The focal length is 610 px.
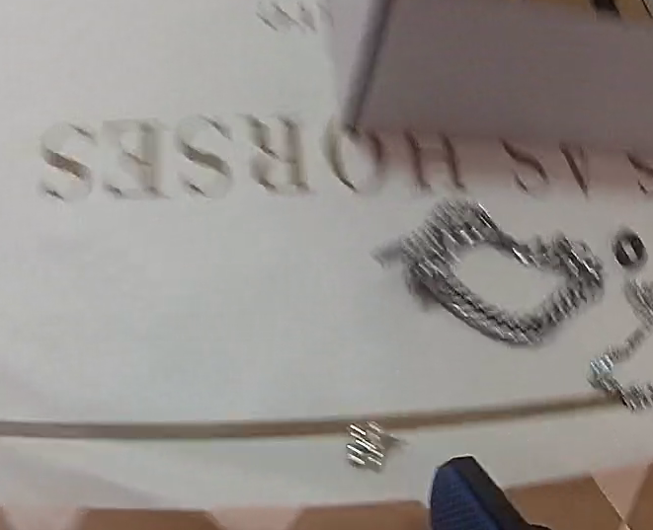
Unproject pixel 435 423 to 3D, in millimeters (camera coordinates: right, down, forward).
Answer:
(33, 46, 173)

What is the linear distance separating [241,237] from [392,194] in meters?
0.052

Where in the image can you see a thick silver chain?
[497, 273]

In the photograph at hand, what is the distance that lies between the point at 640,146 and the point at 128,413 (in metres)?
0.213

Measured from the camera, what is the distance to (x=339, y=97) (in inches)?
8.24

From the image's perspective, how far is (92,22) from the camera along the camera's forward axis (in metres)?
0.209

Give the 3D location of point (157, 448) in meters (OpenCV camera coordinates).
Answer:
(-0.045, 0.051, 0.158)

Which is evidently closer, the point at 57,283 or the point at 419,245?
the point at 57,283

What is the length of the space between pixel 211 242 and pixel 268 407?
0.174 feet

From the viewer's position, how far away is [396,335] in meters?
0.181

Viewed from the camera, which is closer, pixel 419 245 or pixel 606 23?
pixel 606 23

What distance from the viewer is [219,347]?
171mm

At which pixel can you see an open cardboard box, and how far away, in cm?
[566, 81], 18.1 cm

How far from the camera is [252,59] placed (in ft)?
0.694

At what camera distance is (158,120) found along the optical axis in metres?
0.196

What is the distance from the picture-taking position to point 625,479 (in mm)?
177

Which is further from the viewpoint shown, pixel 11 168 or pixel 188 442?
pixel 11 168

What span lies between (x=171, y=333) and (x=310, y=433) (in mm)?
50

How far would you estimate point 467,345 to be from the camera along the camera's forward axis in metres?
0.184
